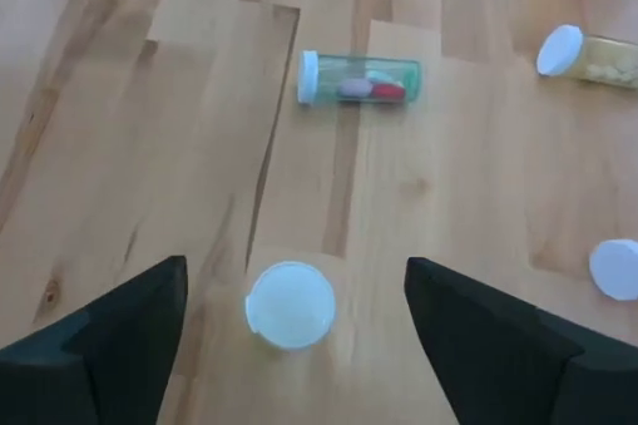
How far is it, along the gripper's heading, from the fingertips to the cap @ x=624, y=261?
~60 millimetres
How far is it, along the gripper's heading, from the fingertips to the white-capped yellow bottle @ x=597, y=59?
~142 millimetres
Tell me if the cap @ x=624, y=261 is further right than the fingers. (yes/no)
yes
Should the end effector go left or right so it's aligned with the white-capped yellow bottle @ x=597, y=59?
right
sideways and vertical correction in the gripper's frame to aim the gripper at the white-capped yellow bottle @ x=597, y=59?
right by 176 millimetres, up by 54 millimetres
